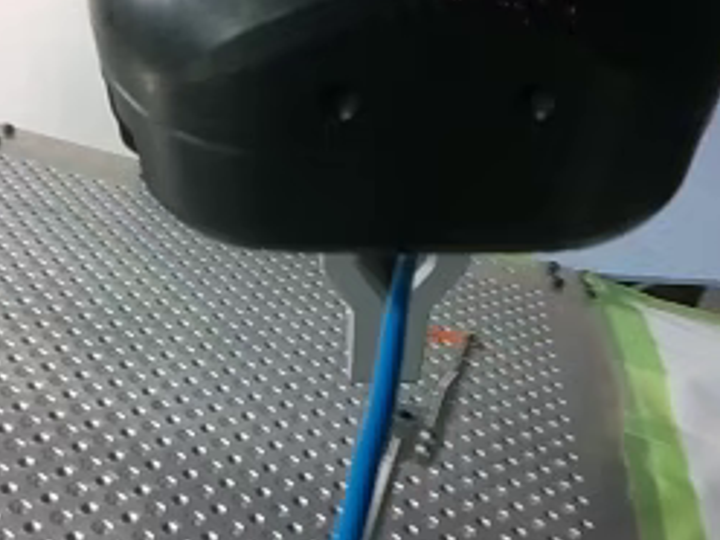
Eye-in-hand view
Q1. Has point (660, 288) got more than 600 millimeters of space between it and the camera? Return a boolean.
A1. True

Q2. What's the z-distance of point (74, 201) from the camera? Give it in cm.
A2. I'd estimate 70 centimeters.

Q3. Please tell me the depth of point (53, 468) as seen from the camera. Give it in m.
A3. I'd say 0.44 meters.

